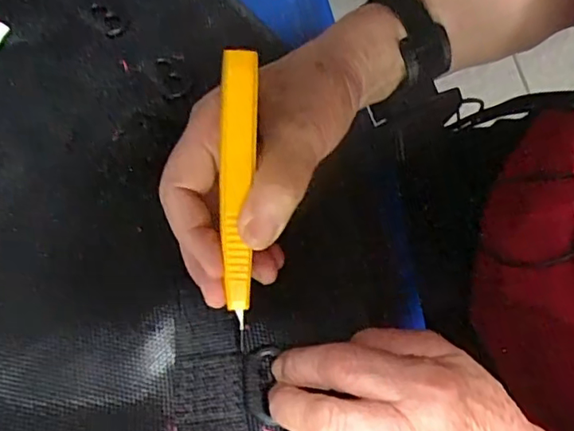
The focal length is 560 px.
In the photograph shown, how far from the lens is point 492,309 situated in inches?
16.28

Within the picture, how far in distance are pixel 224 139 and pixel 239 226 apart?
0.04 metres

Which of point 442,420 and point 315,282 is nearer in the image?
point 442,420

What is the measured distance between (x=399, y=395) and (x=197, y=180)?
0.464 feet

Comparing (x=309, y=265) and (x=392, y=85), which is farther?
(x=309, y=265)

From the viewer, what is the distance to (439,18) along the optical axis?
1.127 ft

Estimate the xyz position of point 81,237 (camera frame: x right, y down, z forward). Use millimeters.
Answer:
(-120, 13, 325)

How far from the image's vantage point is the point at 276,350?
12.09 inches

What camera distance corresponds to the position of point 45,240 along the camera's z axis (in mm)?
327

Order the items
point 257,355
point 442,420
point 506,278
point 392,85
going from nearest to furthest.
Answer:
1. point 442,420
2. point 257,355
3. point 392,85
4. point 506,278

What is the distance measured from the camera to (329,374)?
262mm

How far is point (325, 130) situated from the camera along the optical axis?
0.912 feet

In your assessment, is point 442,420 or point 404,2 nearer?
point 442,420

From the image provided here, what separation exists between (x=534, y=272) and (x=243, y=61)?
0.812 feet

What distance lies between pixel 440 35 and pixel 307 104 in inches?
4.59

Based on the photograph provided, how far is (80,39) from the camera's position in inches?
15.83

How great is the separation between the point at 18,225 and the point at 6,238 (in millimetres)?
11

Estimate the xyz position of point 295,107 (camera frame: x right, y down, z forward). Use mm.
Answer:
(4, -54, 276)

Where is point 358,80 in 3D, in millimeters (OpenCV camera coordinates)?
(39, -74, 302)

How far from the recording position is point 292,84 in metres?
0.28

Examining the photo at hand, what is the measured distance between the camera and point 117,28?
41.8 centimetres

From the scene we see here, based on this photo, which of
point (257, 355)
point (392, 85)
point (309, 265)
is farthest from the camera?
point (309, 265)

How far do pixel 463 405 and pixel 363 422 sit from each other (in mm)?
49
